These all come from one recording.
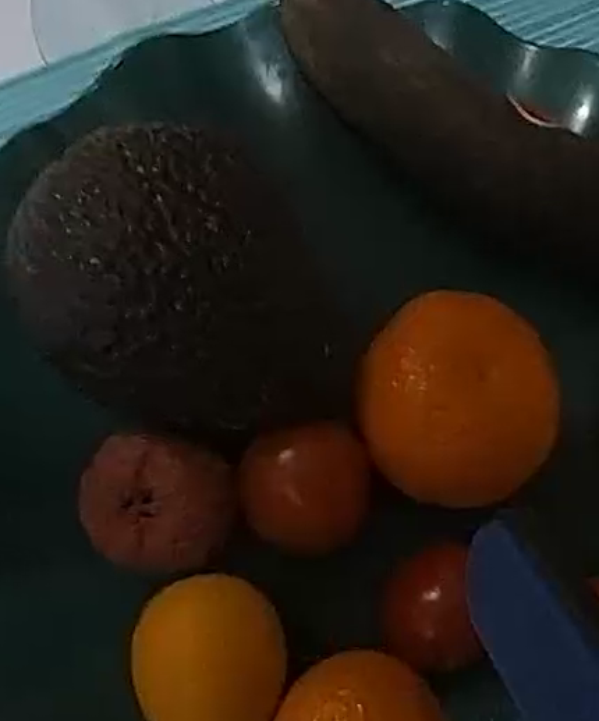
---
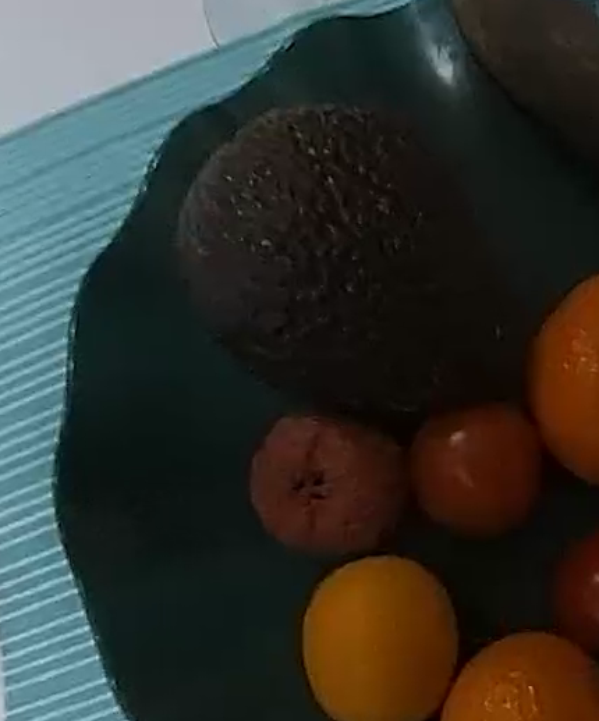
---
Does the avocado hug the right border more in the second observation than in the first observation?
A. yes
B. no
A. yes
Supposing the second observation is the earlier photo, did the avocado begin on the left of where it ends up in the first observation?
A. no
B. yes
A. no
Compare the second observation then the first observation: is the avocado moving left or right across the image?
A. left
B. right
A. left
